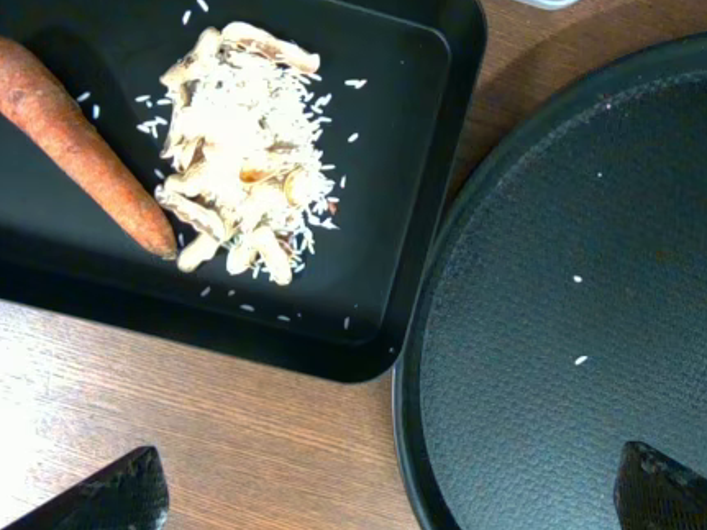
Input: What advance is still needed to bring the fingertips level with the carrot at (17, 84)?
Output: About 0.176 metres
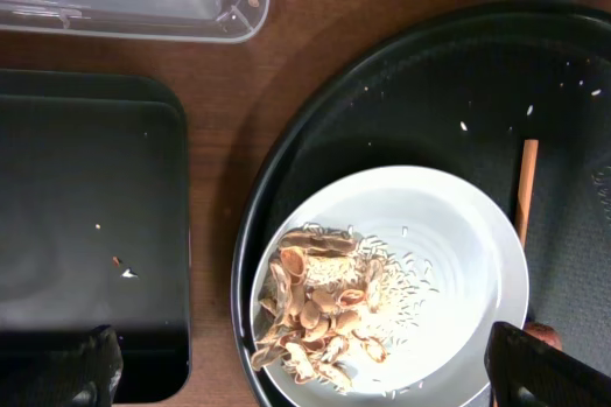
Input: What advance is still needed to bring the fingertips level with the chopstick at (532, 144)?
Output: About 0.179 metres
